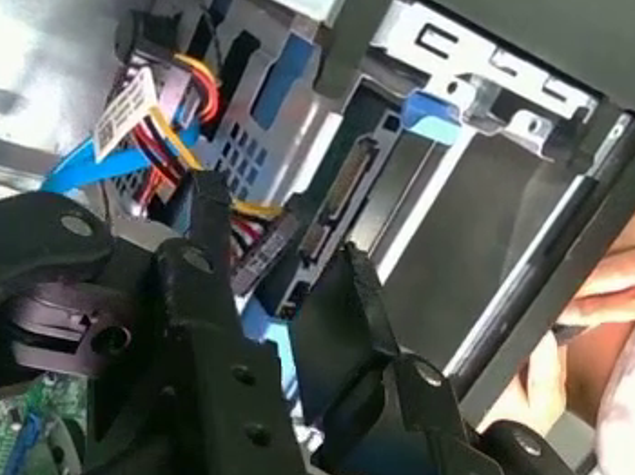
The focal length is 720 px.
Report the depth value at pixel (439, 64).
174 mm
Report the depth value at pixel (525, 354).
250 mm
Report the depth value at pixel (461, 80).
197 mm
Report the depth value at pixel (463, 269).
263 mm
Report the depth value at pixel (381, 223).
215 mm
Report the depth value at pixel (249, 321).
213 mm
